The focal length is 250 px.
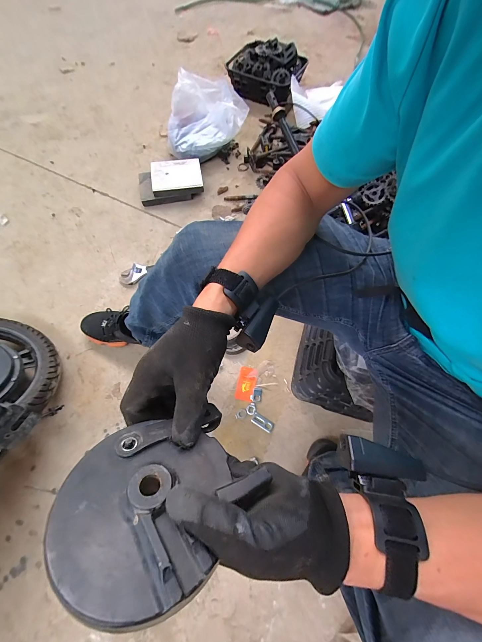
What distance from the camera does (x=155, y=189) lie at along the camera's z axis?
0.92m

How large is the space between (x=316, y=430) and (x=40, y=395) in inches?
27.47

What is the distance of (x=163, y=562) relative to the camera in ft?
0.50

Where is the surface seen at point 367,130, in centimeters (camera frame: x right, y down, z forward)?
(11.3, -17.0, 22.5)

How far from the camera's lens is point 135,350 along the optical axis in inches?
28.71

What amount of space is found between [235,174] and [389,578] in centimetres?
116.6

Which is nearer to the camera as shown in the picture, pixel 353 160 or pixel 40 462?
pixel 353 160

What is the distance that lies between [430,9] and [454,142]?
0.261 ft

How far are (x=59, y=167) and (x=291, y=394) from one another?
49.69 inches

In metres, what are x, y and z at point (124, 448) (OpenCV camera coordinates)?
(-0.096, 0.106, 0.209)

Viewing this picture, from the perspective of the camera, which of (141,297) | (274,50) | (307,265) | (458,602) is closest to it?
(458,602)

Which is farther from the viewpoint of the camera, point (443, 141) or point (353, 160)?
point (353, 160)

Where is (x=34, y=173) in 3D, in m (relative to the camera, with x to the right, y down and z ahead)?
(-0.851, -0.609, 1.040)

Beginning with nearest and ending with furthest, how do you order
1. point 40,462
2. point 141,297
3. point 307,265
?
1. point 307,265
2. point 141,297
3. point 40,462

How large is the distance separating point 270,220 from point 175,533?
1.005 ft

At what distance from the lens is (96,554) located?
0.16 metres

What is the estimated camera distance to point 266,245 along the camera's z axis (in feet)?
0.98

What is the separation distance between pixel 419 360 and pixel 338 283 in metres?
0.15

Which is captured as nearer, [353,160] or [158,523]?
[158,523]

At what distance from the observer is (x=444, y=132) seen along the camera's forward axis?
18.2 centimetres

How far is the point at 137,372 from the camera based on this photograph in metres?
0.23

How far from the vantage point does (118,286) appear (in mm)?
822

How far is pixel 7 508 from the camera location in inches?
23.55
